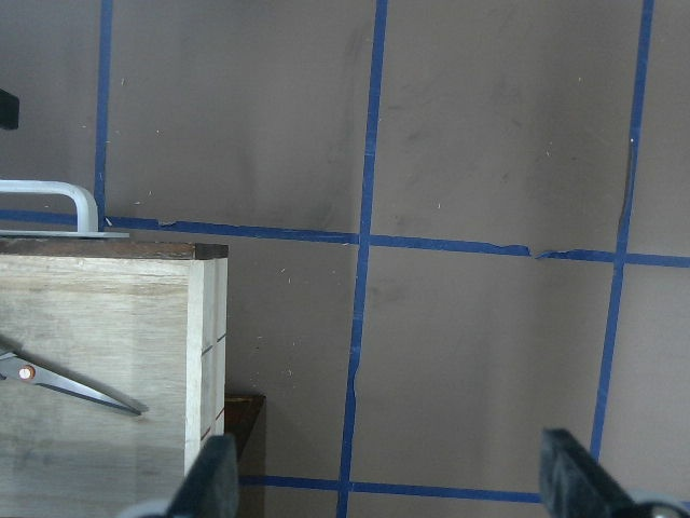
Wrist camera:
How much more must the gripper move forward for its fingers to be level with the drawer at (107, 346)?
18.6 centimetres

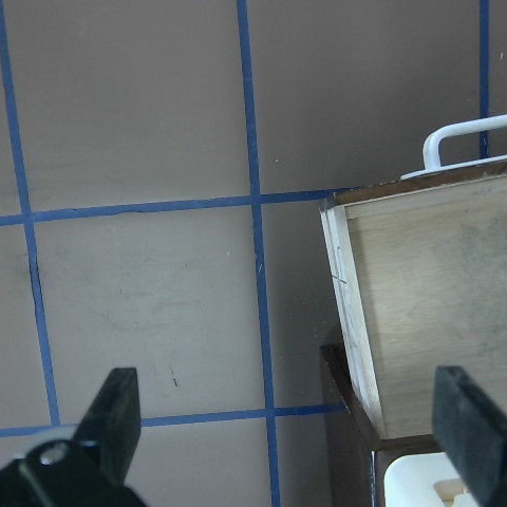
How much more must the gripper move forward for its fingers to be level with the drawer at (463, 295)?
24.9 centimetres

